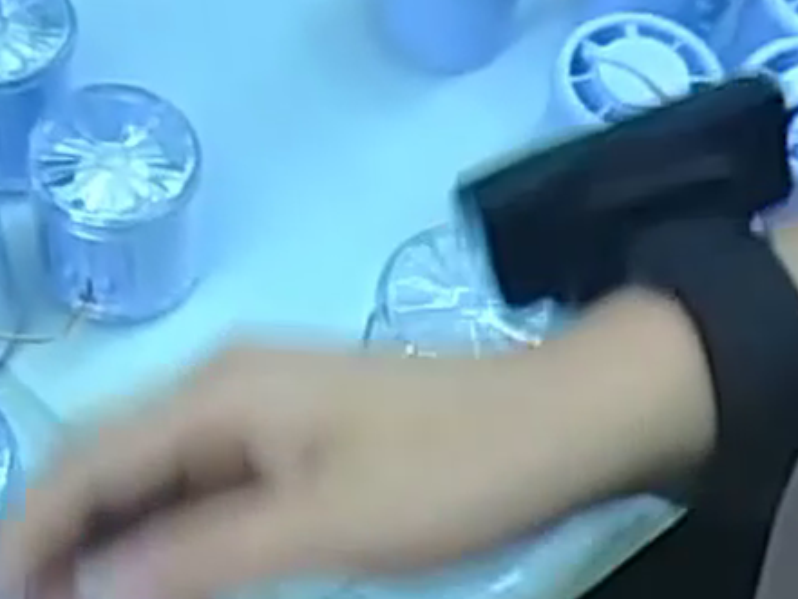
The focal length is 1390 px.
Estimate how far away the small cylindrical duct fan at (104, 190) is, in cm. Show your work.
Edges: (115, 84), (115, 324)
Actual size ≈ 8.0 cm
Size in the image = 324 - 84 = 240 px
Depth = focal length × actual size / size in the image = 1390 × 8.0 / 240 = 46.3 cm
